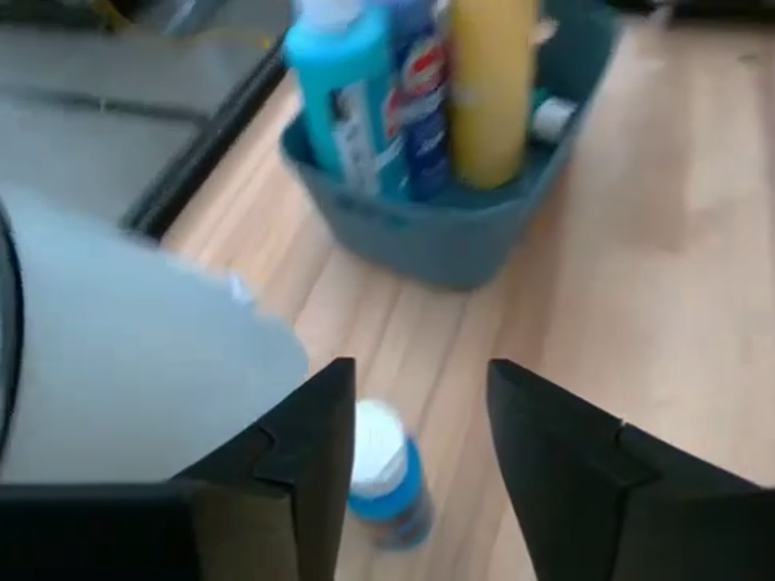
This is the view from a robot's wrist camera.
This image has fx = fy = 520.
**Question:** Going to the light blue bottle at (x=338, y=39) after the yellow bottle at (x=496, y=42), would the gripper head left or right?
**Answer:** Left.

**Question:** Seen from the camera, does reaching the yellow bottle at (x=496, y=42) from its left put the hand between the light blue bottle at (x=338, y=39) and the yellow bottle at (x=496, y=42)?
**Answer:** Yes.

**Question:** Which of the yellow bottle at (x=496, y=42) or the small blue bottle at (x=389, y=499) would a ball rolled straight from the camera at constant speed take longer to hit, if aimed at each in turn?
**Answer:** The yellow bottle.

**Question:** If y counts upward from the bottom of the image, does min(y of the small blue bottle at (x=389, y=499), y of the yellow bottle at (x=496, y=42)) equal the y of the small blue bottle at (x=389, y=499)?
**Answer:** Yes.

**Question:** Scanning the photo bottom row first and moving up, which gets encountered later, the small blue bottle at (x=389, y=499) or the yellow bottle at (x=496, y=42)?
**Answer:** The yellow bottle.

